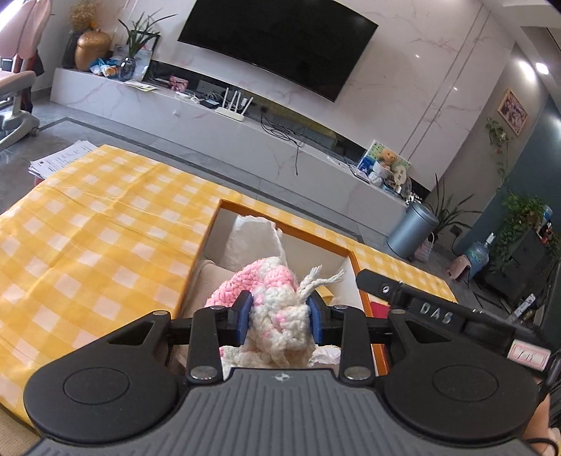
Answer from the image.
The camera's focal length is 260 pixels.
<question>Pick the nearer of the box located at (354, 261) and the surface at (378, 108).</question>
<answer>box located at (354, 261)</answer>
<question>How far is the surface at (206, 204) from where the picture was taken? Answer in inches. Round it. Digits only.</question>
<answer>20</answer>
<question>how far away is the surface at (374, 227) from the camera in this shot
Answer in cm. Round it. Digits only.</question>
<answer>194</answer>
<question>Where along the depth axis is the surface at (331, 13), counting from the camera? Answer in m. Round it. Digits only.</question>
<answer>1.22</answer>
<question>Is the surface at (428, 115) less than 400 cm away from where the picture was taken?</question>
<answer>Yep</answer>
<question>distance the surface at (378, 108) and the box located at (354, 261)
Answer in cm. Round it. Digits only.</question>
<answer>173</answer>
